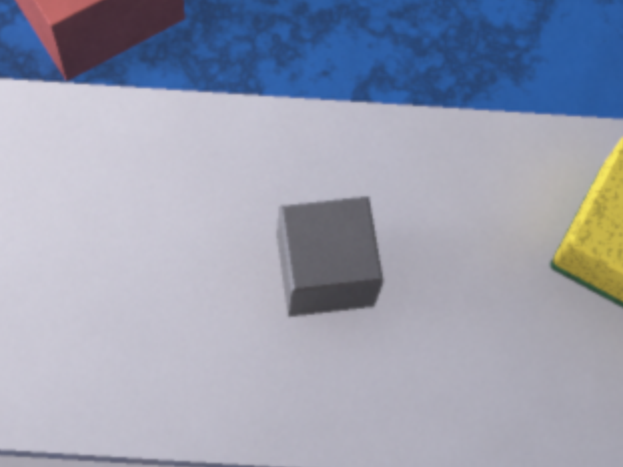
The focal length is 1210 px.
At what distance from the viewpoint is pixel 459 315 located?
0.526 m

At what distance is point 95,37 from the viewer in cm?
99.1

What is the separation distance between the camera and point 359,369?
0.515 meters

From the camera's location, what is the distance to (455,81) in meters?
1.048

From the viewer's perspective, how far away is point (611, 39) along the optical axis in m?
1.071

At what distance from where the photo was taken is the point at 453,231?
0.539m

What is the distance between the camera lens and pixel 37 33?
103.5 centimetres

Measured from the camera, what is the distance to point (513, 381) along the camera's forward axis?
0.517 m

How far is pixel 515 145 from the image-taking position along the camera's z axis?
55.6cm
